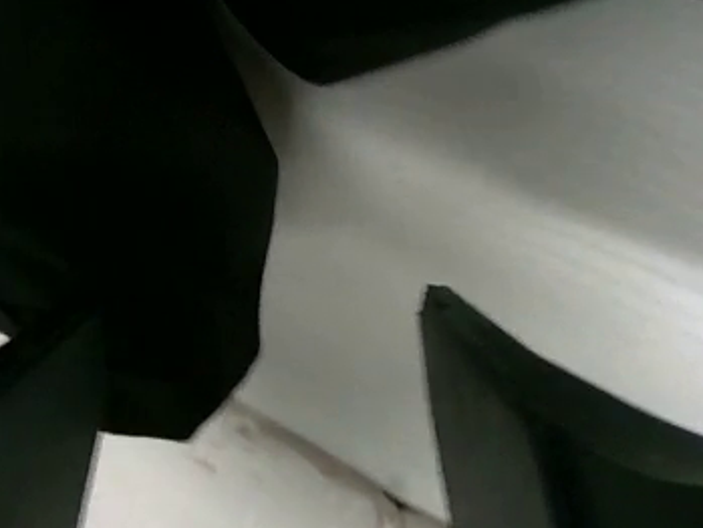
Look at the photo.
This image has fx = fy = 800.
Input: I need to know: is the point at <399, 119> over 7 centimeters from the camera?
Output: yes
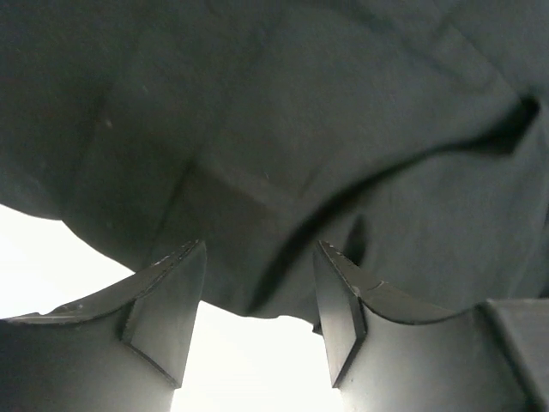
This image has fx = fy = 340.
Input: I need to know: is the point at <433, 153> over 30 centimeters from the camera?
Output: no
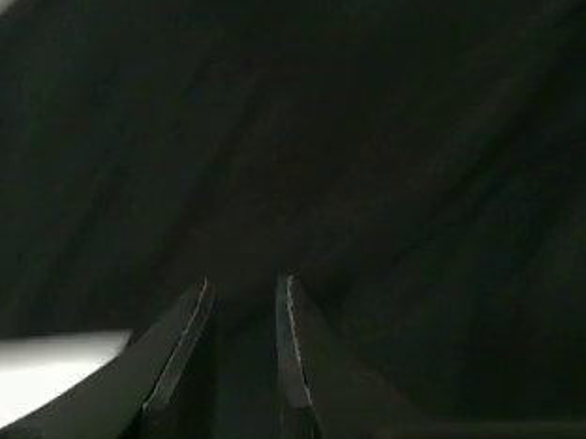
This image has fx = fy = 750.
Input: I need to know: is the point at <145, 278> over 90 centimeters from the camera?
Output: no
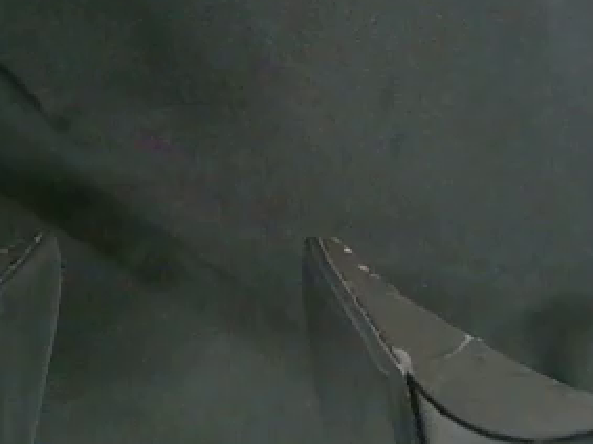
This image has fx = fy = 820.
Input: I need to know: is the point at <474, 396> over 14 centimeters from the camera?
Output: no
